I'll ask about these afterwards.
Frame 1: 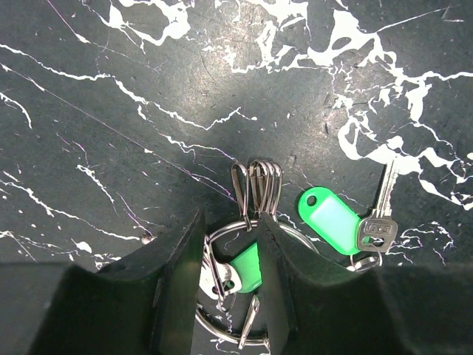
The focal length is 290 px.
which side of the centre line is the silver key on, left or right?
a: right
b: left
a
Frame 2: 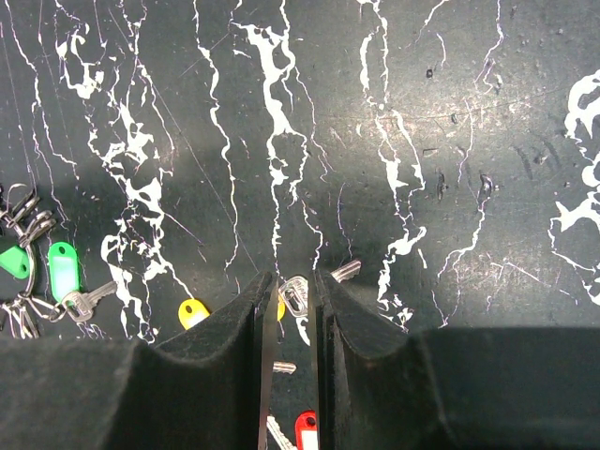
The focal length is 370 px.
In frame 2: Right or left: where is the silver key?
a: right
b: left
b
